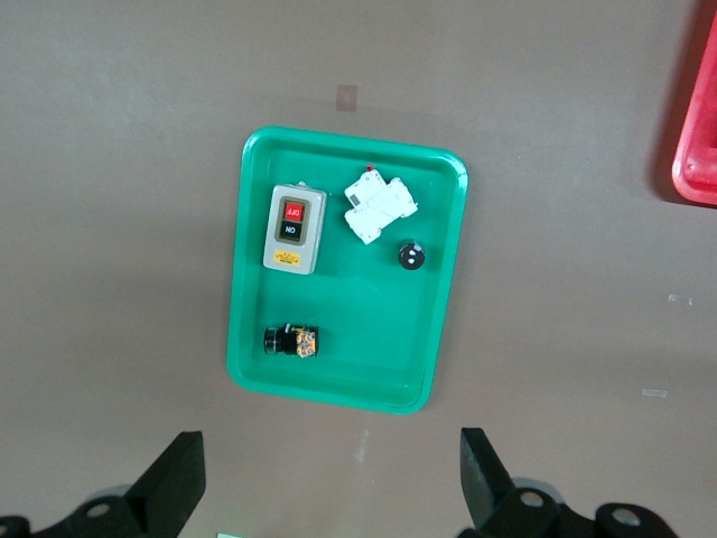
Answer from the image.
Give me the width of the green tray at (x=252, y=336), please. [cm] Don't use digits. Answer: twenty-seven centimetres
